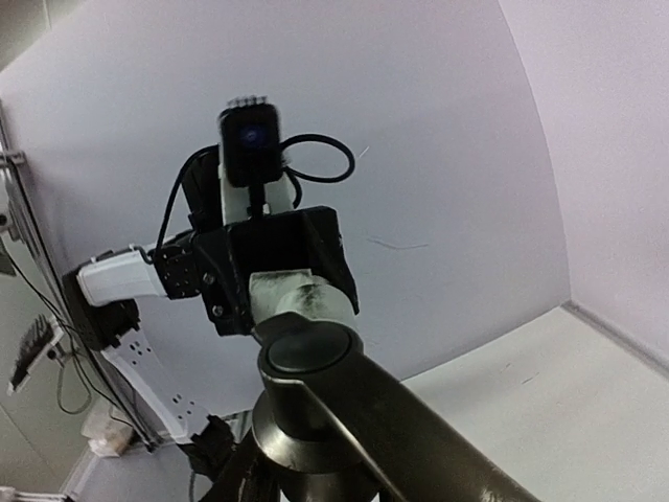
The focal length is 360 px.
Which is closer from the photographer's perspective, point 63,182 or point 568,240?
point 63,182

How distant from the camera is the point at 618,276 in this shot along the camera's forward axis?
20.63 inches

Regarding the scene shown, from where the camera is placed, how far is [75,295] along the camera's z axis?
405mm

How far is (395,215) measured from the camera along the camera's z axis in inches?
25.12

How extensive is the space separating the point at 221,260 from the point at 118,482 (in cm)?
80.5

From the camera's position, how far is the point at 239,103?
0.19 m

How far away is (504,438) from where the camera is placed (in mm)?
460

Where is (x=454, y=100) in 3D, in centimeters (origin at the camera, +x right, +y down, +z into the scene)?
(23.2, -27.5, 59.0)

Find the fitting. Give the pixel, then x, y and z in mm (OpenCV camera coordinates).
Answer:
[309,349], at (-3, 20, 72)

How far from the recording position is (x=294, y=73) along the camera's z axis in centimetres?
56.4

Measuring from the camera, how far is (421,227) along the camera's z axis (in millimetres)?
646

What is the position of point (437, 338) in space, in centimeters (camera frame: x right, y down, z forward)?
(22.7, 17.8, 70.5)

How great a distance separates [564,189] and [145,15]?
34.80 inches

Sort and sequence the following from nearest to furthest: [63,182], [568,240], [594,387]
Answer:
[594,387], [63,182], [568,240]

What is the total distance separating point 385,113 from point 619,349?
612 mm

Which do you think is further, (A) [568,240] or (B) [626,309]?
(A) [568,240]

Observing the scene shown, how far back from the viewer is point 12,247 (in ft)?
2.21

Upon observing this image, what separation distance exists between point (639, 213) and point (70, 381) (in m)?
1.27

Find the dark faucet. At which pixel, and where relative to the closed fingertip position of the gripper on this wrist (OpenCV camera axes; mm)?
(324, 403), offset (-3, -25, -35)
